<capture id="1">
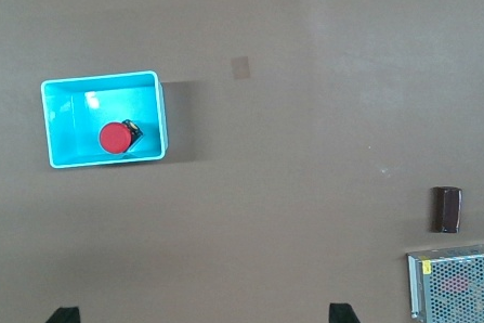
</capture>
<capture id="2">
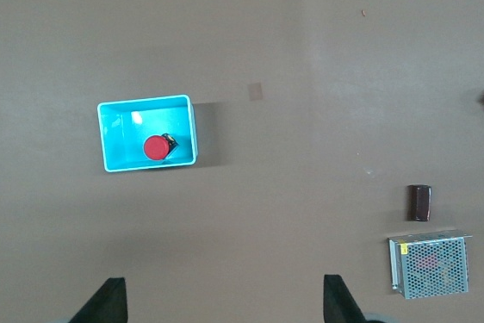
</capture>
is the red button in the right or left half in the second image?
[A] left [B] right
A
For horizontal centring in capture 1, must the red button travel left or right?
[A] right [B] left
A
